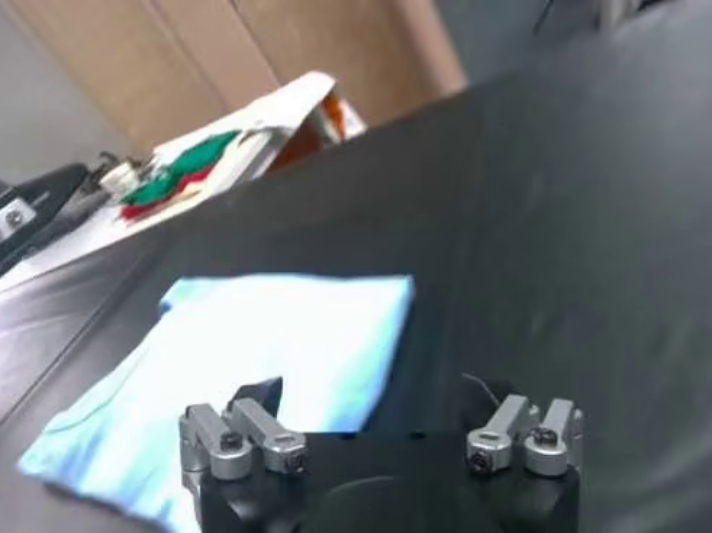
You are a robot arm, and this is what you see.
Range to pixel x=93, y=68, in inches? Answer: Roughly 79.6 in
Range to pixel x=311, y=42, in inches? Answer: Roughly 71.0 in
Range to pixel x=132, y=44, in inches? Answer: Roughly 76.9 in
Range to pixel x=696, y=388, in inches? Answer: Roughly 6.0 in
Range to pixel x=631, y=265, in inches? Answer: Roughly 7.7 in
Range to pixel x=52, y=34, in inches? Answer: Roughly 76.2 in
